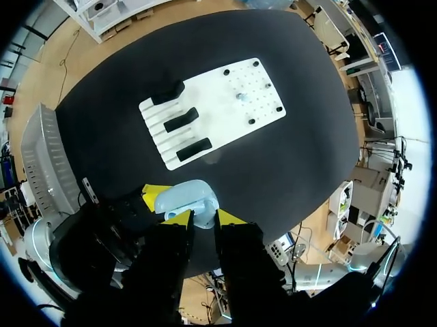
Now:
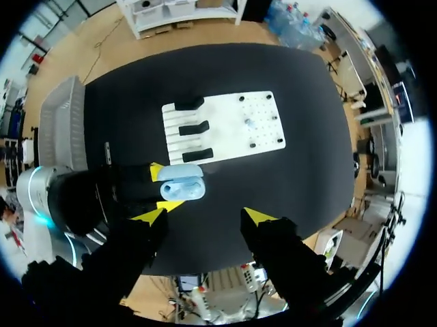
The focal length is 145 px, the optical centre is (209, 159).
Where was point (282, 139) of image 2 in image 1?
[281, 107]
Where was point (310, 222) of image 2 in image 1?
[324, 187]
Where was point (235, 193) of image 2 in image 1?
[244, 177]
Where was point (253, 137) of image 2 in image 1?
[250, 112]
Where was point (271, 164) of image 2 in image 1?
[275, 137]
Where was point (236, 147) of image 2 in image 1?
[234, 127]
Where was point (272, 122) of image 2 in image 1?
[266, 90]
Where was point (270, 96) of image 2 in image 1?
[257, 62]
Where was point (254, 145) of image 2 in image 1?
[253, 120]
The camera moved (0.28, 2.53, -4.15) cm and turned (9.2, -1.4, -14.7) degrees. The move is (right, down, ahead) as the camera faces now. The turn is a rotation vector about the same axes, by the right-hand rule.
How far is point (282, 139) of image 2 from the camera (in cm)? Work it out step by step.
Match in image 1: (281, 107)
Lens distortion: too large to triangulate
Estimated depth ≈ 33.2 cm
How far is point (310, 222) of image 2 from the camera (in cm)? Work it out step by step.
Match in image 1: (324, 187)
Lens distortion: too large to triangulate
Estimated depth ≈ 36.0 cm
